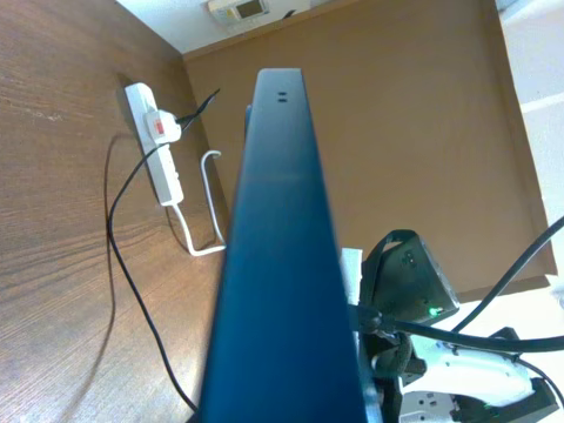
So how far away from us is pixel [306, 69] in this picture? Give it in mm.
Roughly 1016 mm from the viewpoint.
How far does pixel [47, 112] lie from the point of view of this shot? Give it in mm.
It's 414 mm away.
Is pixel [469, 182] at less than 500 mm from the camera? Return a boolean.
false
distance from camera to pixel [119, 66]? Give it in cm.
That's 62.4 cm.
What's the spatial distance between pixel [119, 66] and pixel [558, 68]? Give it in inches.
About 91.4 in.
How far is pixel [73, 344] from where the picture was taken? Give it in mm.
I'd estimate 361 mm.
